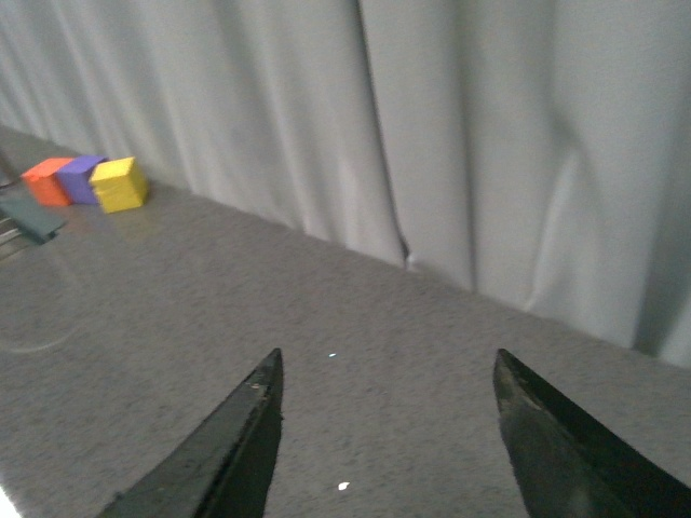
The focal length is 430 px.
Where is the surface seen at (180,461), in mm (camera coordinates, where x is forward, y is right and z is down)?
(65, -25, 30)

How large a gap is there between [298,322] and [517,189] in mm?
257

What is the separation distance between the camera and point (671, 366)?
1.211 feet

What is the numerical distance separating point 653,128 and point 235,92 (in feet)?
1.347

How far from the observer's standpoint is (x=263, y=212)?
24.08 inches

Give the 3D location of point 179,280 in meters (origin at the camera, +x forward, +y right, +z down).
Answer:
(0.541, -0.210, 0.020)

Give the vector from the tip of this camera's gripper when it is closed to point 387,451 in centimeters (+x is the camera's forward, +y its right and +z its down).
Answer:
(24.3, 2.5, 12.8)

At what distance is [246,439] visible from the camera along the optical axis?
0.070 meters

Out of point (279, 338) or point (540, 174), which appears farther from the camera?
point (279, 338)

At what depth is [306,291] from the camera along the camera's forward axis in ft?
1.642

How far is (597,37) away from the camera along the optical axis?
251 millimetres

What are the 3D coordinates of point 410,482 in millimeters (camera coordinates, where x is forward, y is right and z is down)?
(322, 49, 165)

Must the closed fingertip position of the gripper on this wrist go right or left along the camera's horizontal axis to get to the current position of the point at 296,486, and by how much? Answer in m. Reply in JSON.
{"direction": "left", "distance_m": 0.046}

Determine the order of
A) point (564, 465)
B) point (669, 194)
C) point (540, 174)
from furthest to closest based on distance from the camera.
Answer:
point (540, 174)
point (669, 194)
point (564, 465)

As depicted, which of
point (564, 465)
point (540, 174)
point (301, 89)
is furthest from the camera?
point (301, 89)

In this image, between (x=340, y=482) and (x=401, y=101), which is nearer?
(x=340, y=482)

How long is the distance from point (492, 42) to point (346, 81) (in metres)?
0.130

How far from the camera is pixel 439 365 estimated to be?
1.318 feet

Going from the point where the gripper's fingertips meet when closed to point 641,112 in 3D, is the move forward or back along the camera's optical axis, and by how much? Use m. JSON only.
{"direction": "forward", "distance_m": 0.162}

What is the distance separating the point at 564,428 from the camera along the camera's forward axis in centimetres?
7.2

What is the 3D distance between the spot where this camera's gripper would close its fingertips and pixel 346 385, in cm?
31.0

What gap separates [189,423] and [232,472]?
1.157ft

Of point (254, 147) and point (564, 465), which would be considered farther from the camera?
point (254, 147)

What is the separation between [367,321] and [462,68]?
25.5cm

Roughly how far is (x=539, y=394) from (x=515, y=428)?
1.2cm

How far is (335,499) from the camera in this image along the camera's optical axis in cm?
31.8

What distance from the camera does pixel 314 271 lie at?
528 millimetres
